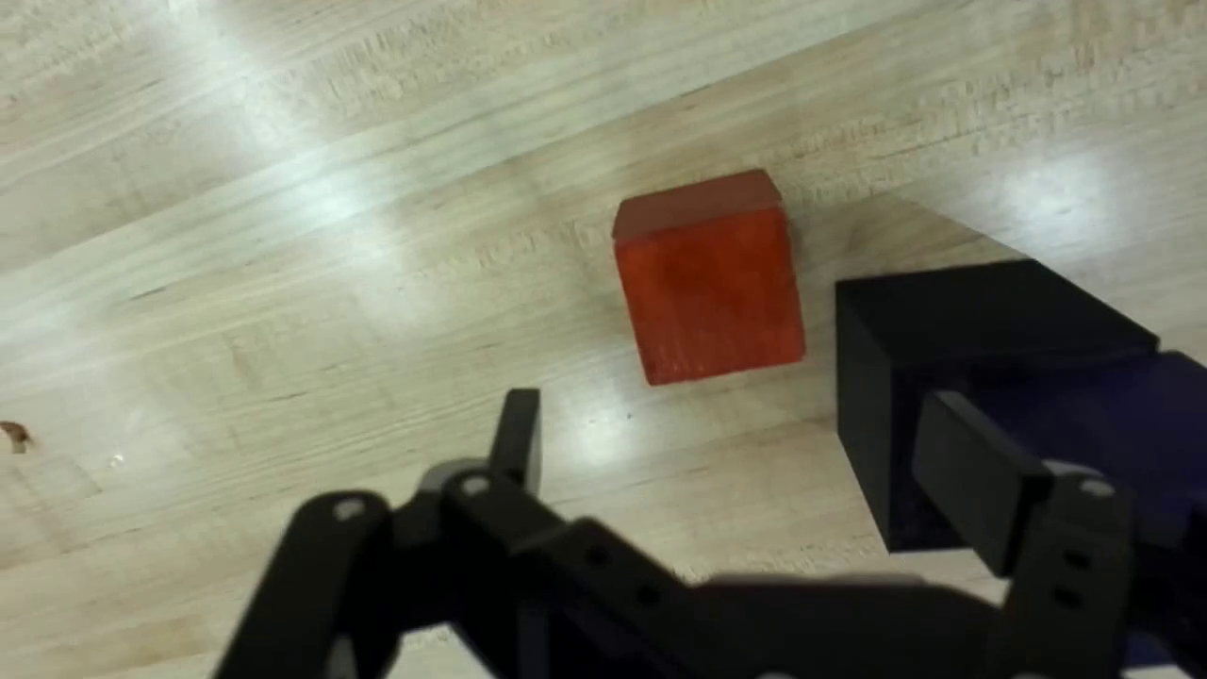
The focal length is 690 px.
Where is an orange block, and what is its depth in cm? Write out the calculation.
Location: (702, 246)
Edges: (625, 292), (791, 263)
Apparent span = √((791 - 625)² + (292 - 263)²) = 169 px
True span ≈ 4.7 cm
Depth = focal length · true span / apparent span = 690 · 4.7 / 169 = 19.2 cm
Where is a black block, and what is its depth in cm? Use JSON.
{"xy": [962, 328], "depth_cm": 19.6}
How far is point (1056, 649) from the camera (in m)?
0.07
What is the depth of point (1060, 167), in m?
0.22
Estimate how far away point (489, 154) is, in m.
0.24
